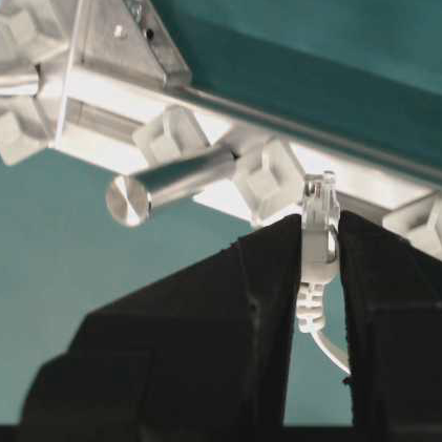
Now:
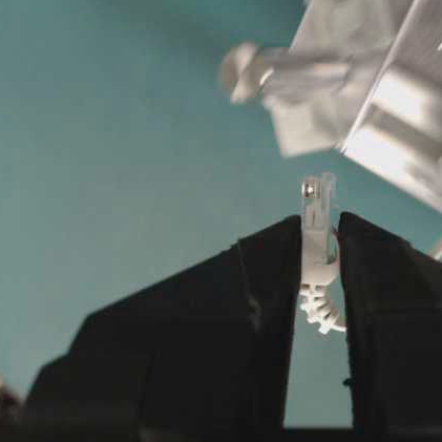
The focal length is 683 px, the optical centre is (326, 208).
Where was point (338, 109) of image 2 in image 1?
[41, 111]
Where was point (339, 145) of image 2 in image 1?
[52, 143]
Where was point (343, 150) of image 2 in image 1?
[58, 147]
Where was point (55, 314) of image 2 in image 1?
out of view
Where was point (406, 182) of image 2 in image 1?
[118, 163]
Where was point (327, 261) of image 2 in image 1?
moved
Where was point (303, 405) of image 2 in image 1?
hidden
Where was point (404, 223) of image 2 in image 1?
hidden
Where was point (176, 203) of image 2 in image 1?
out of view
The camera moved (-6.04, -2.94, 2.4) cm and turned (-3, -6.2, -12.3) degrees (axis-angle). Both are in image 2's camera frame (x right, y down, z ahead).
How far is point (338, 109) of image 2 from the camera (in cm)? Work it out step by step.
Match in image 1: (41, 111)
Lens distortion: small
Without the rotation = (41, 111) rotated by (3, 6.2, 12.3) degrees = (151, 29)
Shift in x = 151 − 338 = -187 px
Pixels from centre = 151 − 326 = -175 px
Depth = (focal length × move right − pixels from centre × move ahead) ÷ shift = (683 × (-6.04) − (-175) × 2.4) ÷ (-187) = (-4125.32 − (-420)) ÷ (-187) = -3705.32 ÷ (-187) = 19.8 cm
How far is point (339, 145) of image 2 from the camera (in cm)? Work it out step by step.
Match in image 1: (52, 143)
Lens distortion: small
Without the rotation = (52, 143) rotated by (3, 6.2, 12.3) degrees = (155, 62)
Shift in x = 155 − 339 = -184 px
Pixels from centre = 155 − 326 = -171 px
Depth = (focal length × move right − pixels from centre × move ahead) ÷ shift = (683 × (-6.04) − (-171) × 2.4) ÷ (-184) = (-4125.32 − (-410.4)) ÷ (-184) = -3714.92 ÷ (-184) = 20.2 cm
